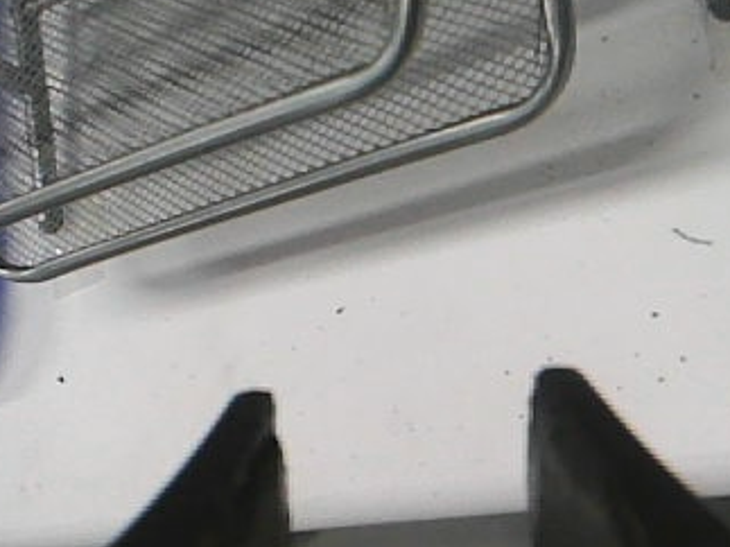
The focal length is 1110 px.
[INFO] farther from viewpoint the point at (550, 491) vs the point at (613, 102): point at (613, 102)
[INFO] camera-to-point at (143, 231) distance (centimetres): 35.1
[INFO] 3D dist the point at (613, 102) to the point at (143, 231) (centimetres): 15.1
